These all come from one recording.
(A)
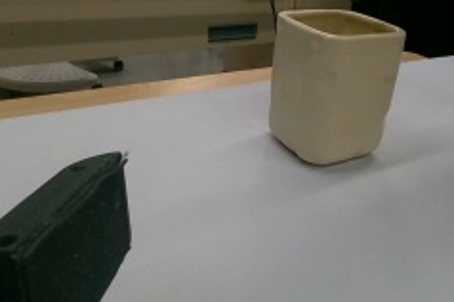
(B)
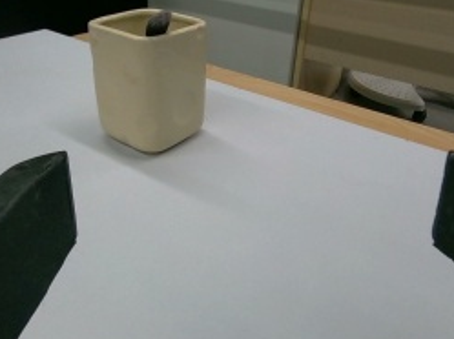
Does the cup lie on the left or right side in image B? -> left
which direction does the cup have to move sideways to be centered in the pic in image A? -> left
